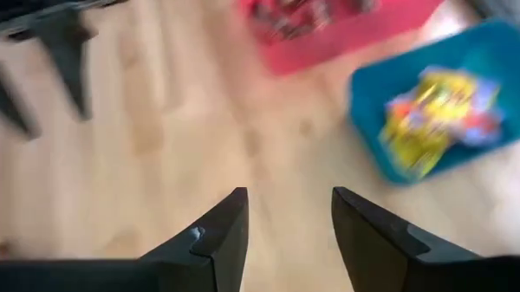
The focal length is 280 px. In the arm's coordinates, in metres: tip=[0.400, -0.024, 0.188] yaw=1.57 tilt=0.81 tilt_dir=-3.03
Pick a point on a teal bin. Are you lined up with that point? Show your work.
Teal bin: at (492, 50)
Spot straight below the gripper: (303, 255)
Error right in the image ≈ 0.216 m
Error up in the image ≈ 0.203 m
Image right, in the arm's axes = (cos(yaw), sin(yaw)) = (cos(1.57), sin(1.57)) = (0.001, 1.000)
Image up, in the arm's axes = (-sin(yaw), cos(yaw)) = (-1.000, 0.001)
Move = error right · image right + error up · image up = 0.216 · (0.001, 1.000) + 0.203 · (-1.000, 0.001) = (-0.203, 0.216) m
New position = tip + move = (0.400, -0.024) + (-0.203, 0.216) = (0.197, 0.192) m
Length of the move = √((-0.203)² + 0.216²) = 0.296 m
Lined up (within 0.02 m)? 0.296 ≥ 0.02, so no
